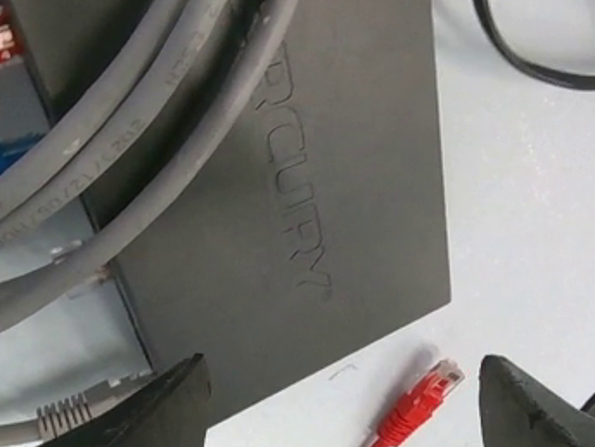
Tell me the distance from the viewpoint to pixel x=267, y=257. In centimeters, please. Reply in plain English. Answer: Pixel x=267, y=257 sits 19.1cm from the camera.
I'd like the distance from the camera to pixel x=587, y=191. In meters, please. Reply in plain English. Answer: The z-distance from the camera to pixel x=587, y=191 is 0.293m.
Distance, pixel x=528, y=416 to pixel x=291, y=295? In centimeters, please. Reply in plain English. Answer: The actual distance between pixel x=528, y=416 and pixel x=291, y=295 is close to 10.3cm.
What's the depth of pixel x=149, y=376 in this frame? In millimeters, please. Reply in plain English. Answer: Relative to the camera, pixel x=149, y=376 sits at a depth of 205mm.
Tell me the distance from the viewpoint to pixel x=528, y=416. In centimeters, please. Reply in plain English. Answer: The camera is separated from pixel x=528, y=416 by 10.5cm.
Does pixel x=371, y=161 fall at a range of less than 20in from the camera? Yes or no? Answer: yes
